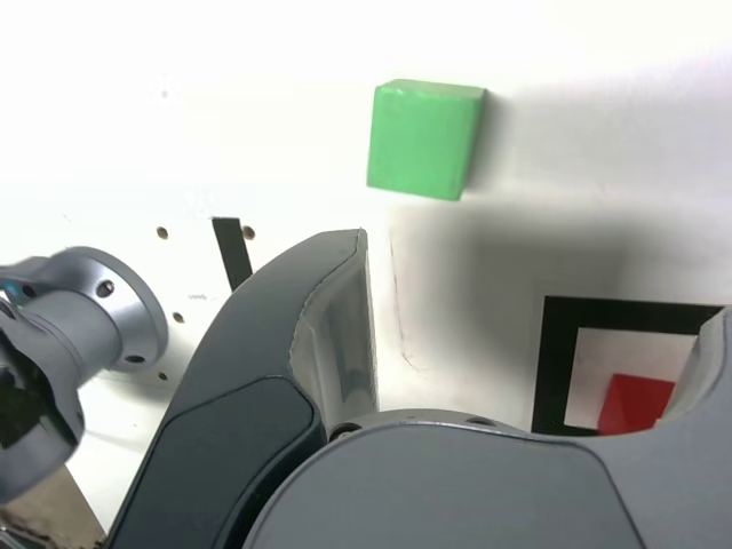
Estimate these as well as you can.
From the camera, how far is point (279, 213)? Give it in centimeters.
It's 25.4 cm away.
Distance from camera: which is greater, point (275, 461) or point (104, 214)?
Point (104, 214) is the farther one.
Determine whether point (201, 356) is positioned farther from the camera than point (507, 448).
yep
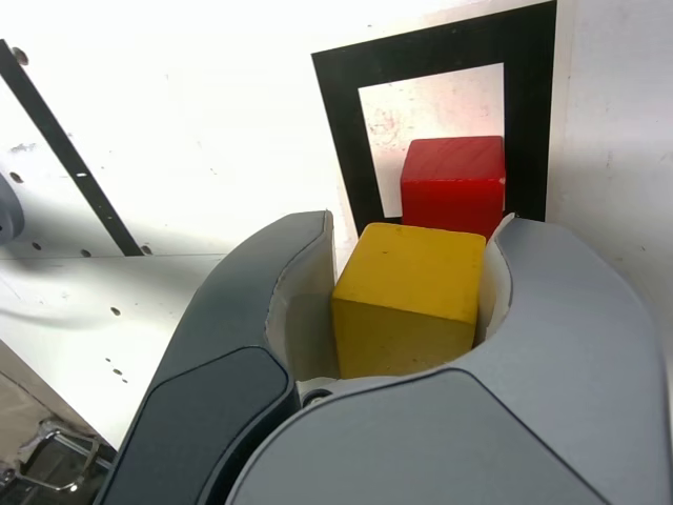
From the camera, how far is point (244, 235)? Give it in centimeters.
It's 26.4 cm away.
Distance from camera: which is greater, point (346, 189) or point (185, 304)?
Point (185, 304) is the farther one.
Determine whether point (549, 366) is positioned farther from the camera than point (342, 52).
nope
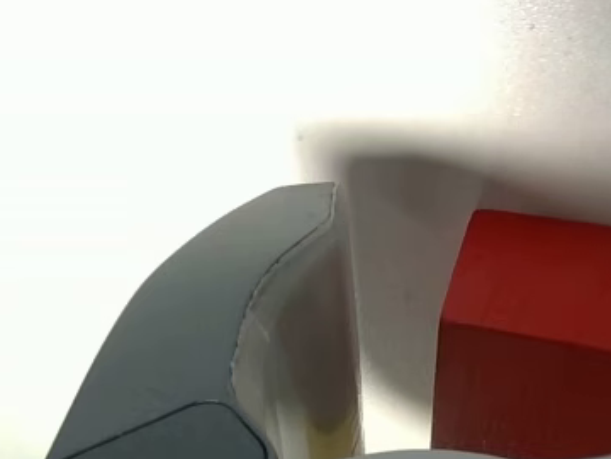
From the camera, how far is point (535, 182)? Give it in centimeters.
It's 13.8 cm away.
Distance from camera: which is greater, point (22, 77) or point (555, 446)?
Point (22, 77) is the farther one.
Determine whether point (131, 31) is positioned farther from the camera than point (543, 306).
yep
